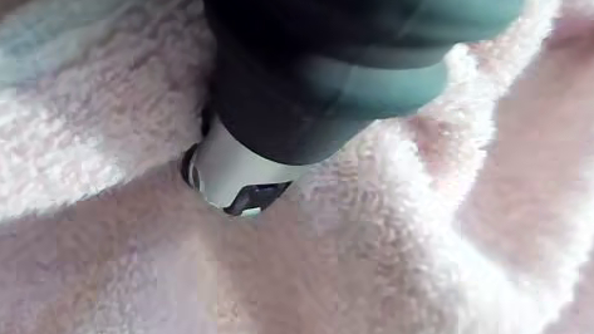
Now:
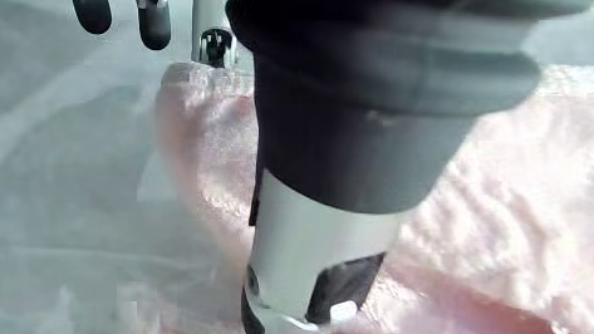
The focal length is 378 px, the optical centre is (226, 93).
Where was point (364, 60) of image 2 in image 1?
moved
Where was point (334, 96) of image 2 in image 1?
on the gripper
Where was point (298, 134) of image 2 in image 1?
on the gripper
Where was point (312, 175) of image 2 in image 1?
on the gripper
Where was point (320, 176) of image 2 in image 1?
on the gripper
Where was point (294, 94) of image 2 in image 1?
on the gripper
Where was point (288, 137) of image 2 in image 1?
on the gripper
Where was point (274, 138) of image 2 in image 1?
on the gripper
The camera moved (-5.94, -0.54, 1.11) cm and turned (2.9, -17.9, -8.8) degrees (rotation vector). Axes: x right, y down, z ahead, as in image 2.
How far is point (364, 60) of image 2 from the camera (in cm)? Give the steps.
Match in image 1: it moved, so can't triangulate
Depth ≈ 5.0 cm
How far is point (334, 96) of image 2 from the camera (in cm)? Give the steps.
Match in image 1: it moves with the camera, so can't triangulate
Depth ≈ 5.2 cm
